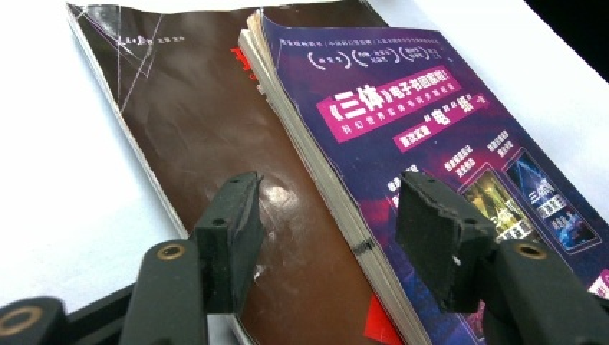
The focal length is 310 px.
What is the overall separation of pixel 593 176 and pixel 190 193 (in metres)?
0.312

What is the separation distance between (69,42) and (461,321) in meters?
0.208

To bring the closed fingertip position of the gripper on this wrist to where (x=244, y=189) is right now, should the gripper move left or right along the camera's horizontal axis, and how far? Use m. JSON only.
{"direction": "left", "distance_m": 0.026}

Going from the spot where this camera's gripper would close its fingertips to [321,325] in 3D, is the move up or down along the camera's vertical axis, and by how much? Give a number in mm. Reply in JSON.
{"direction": "down", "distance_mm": 49}

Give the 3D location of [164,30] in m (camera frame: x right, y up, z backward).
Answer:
(-0.071, 0.072, -0.157)

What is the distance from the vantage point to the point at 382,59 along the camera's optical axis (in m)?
0.202

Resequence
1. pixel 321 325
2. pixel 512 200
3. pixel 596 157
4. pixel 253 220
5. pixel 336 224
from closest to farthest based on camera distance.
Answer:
pixel 253 220, pixel 321 325, pixel 336 224, pixel 512 200, pixel 596 157

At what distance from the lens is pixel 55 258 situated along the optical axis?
100 millimetres

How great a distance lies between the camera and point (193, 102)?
14.3 cm

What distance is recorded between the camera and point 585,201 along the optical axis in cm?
21.3

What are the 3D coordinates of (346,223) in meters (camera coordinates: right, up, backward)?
(0.018, -0.022, -0.135)

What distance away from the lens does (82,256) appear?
0.103 metres

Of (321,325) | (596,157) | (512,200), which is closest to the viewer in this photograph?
(321,325)

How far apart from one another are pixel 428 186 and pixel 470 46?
266 millimetres

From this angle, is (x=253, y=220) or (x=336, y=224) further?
(x=336, y=224)

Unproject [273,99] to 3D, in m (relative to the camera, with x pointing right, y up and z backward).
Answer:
(-0.016, 0.037, -0.158)

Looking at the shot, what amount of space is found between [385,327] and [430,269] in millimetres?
54

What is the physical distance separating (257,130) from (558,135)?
10.67 inches

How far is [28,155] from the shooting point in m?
0.112

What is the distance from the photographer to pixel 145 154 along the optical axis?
12.2 cm

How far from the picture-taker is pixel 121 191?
11.7 cm

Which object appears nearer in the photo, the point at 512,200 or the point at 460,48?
the point at 512,200

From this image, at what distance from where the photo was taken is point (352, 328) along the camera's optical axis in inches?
4.68

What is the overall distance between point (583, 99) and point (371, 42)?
28.4cm

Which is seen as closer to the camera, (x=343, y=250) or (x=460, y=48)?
(x=343, y=250)

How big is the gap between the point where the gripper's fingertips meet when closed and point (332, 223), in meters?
0.029

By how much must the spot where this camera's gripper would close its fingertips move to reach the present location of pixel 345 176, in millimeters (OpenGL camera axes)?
(9, 6, -25)
